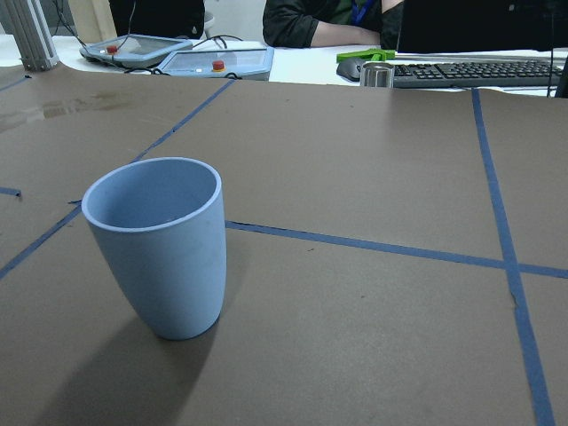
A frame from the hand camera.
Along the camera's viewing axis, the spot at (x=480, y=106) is 59 centimeters out.
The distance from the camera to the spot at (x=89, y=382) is 26 centimeters.
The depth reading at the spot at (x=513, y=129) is 53 centimeters.
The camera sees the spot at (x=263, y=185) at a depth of 44 centimeters.
